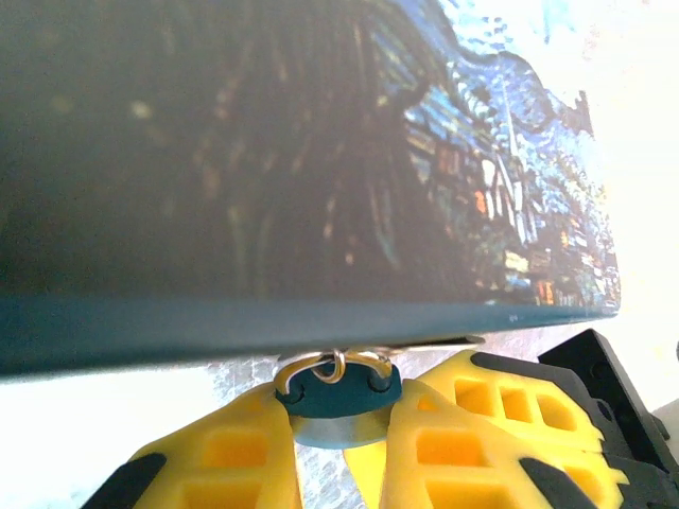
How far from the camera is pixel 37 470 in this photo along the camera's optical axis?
122 mm

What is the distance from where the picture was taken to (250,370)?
0.17 metres

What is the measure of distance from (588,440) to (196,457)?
0.337 feet

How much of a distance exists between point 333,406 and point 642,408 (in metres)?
0.12

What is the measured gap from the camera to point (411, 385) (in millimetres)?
90

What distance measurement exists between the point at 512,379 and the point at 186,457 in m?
0.09

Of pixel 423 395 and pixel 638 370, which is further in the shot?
pixel 638 370

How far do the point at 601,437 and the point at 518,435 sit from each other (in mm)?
30

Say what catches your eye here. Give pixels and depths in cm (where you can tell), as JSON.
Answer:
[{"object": "painted box", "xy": [266, 159]}, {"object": "padlock", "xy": [340, 396], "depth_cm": 8.1}]

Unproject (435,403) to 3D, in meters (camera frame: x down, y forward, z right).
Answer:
(0.029, 0.082, 0.020)

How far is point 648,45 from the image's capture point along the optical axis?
517mm

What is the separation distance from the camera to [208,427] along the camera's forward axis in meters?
0.07

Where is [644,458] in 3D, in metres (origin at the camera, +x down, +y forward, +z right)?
(0.060, 0.123, 0.092)

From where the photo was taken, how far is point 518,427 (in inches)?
4.26

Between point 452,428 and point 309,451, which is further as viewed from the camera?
point 309,451

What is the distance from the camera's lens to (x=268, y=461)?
62 millimetres

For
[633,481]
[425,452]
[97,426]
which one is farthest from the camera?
[97,426]

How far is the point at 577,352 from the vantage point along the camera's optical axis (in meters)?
0.15
